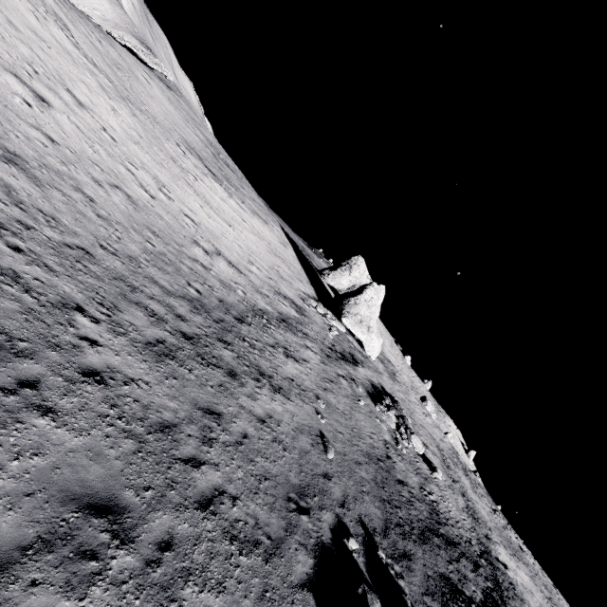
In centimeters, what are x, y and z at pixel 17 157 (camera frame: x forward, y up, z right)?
(1048, 503, -987)

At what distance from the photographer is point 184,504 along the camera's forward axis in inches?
267

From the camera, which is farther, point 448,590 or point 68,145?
point 68,145

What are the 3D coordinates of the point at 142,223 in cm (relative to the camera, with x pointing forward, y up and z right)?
(1450, 383, -768)

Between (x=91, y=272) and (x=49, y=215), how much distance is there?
2436 millimetres

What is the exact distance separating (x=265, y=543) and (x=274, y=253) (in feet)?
79.8

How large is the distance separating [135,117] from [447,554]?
103 feet

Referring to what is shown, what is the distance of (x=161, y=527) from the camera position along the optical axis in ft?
19.9

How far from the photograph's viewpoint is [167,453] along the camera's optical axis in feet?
24.3

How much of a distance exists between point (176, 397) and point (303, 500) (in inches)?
206

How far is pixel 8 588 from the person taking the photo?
4023mm

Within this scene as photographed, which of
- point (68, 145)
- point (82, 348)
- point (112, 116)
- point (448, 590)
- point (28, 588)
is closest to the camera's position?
point (28, 588)

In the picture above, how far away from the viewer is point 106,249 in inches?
444

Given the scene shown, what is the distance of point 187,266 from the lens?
15188 millimetres

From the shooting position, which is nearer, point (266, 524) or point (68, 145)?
point (266, 524)

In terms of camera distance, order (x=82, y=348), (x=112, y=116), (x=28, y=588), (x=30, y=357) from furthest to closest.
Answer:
1. (x=112, y=116)
2. (x=82, y=348)
3. (x=30, y=357)
4. (x=28, y=588)

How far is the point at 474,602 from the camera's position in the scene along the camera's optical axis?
12422 millimetres

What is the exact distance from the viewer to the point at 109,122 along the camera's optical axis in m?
17.8

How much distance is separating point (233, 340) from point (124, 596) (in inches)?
371

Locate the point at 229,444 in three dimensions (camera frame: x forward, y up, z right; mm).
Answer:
(9172, -4256, -2250)

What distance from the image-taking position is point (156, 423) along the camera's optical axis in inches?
307

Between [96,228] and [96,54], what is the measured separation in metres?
18.5

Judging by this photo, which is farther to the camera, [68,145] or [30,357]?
[68,145]
